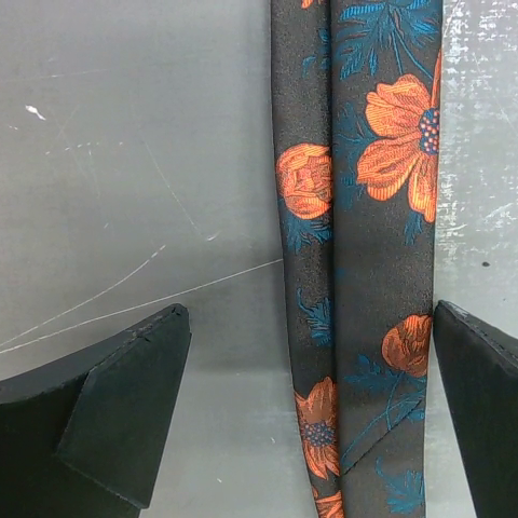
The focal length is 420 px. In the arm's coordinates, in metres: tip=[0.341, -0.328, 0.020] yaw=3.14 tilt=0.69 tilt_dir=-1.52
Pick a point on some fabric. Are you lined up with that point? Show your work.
Fabric: pixel (357, 64)
Spot straight below the gripper: (309, 313)
Gap right in the image ~ 0.015 m
Gap up in the image ~ 0.079 m
Image right, in the arm's axes = (cos(yaw), sin(yaw)) = (cos(3.14), sin(3.14)) = (-1.000, 0.002)
Image up, in the arm's axes = (-sin(yaw), cos(yaw)) = (-0.002, -1.000)
Move = gap right * image right + gap up * image up = 0.015 * (-1.000, 0.002) + 0.079 * (-0.002, -1.000) = (-0.015, -0.079) m
Goal = tip + move = (0.341, -0.328) + (-0.015, -0.079) = (0.326, -0.407) m
Distance to move = sqrt((-0.015)**2 + (-0.079)**2) = 0.080 m
Lined up (within 0.02 m)? 0.080 >= 0.02, so no
